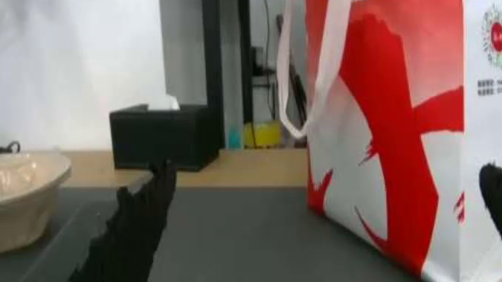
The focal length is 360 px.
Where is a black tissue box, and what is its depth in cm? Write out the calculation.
Pixel: (148, 137)
Edge pixels: (111, 136), (219, 138)
Size in the image = sqrt((219 - 111)^2 + (138 - 136)^2) = 108 px
Real size ≈ 22.8 cm
Distance = focal length * real size / size in the image = 360 * 22.8 / 108 = 76.0 cm
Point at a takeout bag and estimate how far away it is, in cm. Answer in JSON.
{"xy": [448, 10], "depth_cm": 32.1}
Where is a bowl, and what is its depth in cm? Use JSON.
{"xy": [14, 196], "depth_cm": 41.7}
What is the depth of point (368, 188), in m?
0.397
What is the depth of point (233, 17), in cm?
122.2
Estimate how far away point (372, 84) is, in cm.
36.4
